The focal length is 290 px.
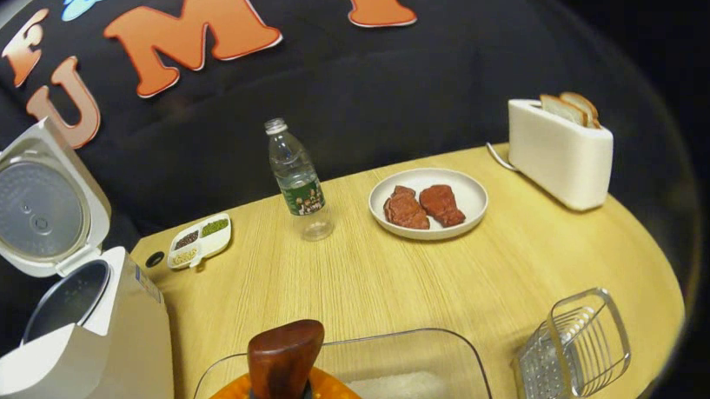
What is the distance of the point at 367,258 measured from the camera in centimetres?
41.2

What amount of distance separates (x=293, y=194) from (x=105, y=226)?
30.3 centimetres

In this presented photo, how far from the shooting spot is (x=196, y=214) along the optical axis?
709mm

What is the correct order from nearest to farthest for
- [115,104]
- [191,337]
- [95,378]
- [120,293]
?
[95,378], [120,293], [191,337], [115,104]

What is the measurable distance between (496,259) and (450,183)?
0.22 meters

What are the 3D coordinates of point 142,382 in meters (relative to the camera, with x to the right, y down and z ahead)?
(-0.193, 0.197, 0.152)

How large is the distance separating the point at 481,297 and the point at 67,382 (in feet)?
1.42

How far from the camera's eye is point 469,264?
35.5cm

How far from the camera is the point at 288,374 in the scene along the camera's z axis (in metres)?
0.08

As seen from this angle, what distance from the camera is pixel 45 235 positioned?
226 millimetres

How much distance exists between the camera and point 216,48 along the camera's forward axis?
1.589 ft

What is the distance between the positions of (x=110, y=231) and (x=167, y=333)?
618 mm

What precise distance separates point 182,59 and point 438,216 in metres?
0.64

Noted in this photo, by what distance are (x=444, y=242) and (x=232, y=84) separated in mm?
559

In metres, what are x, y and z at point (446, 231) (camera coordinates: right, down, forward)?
(0.136, 0.047, 0.394)

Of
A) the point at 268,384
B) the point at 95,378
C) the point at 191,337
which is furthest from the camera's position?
the point at 191,337

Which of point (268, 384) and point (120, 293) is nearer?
point (268, 384)

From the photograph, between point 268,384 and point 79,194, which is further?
point 79,194

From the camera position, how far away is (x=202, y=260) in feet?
1.64

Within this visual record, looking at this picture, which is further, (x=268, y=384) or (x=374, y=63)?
(x=374, y=63)

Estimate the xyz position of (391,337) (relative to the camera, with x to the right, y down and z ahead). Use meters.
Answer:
(0.050, 0.170, 0.278)

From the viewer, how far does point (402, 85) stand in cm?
61.7

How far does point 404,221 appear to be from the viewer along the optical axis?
1.480 ft
